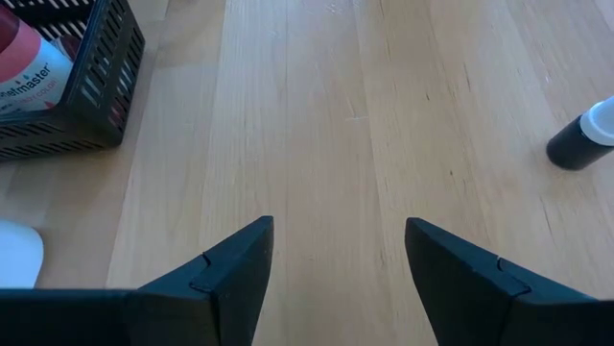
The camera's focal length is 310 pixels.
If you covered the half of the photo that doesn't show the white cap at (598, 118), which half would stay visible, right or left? Right.
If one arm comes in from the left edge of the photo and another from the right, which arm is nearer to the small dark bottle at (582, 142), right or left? Right.
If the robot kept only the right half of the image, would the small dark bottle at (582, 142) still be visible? Yes.
